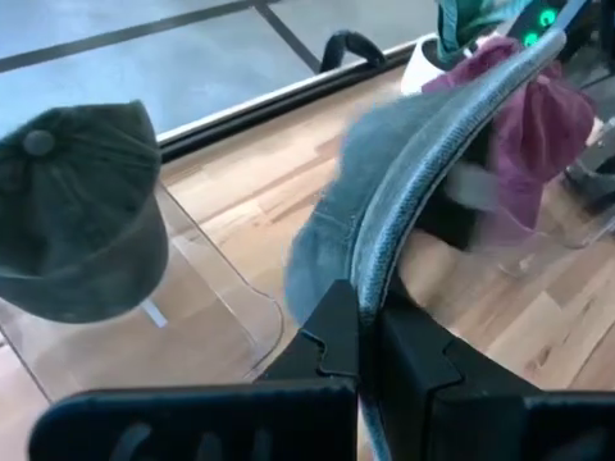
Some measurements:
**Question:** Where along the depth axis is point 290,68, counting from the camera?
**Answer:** Around 199.6 cm.

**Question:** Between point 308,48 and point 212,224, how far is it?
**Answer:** Around 184.5 cm.

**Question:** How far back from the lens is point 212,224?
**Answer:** Around 50.4 cm.

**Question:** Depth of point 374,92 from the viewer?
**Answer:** Around 67.1 cm.

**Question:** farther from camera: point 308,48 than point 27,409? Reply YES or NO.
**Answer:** YES.

